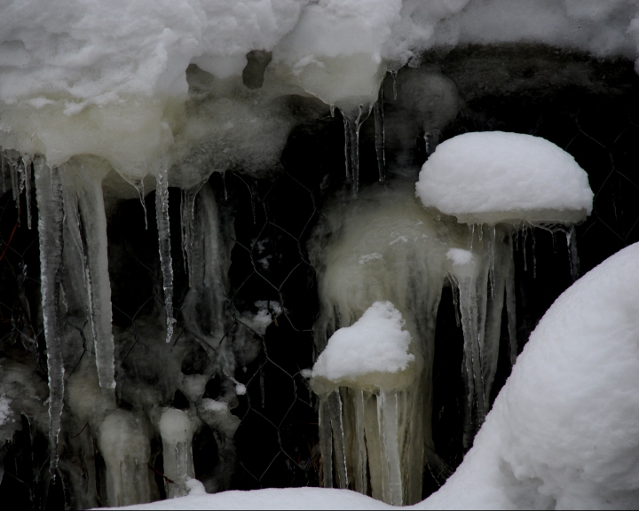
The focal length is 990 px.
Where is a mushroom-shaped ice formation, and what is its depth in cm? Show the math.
Position in the image: (493, 219)
Edges: (469, 445), (514, 134)
Span in pixels = √((514 − 469)² + (445 − 134)²) = 314 px
True span ≈ 47.5 cm
Depth = focal length × true span ÷ span in pixels = 990 × 47.5 ÷ 314 = 149.8 cm
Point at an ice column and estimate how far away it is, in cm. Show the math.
Position in the image: (52, 289)
Edges: (39, 156), (52, 475)
Span in pixels = √((52 − 39)² + (475 − 156)²) = 319 px
True span ≈ 45.5 cm
Depth = focal length × true span ÷ span in pixels = 990 × 45.5 ÷ 319 = 141.2 cm
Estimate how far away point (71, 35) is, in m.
1.340
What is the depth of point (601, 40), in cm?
157.5
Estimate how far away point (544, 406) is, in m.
1.189
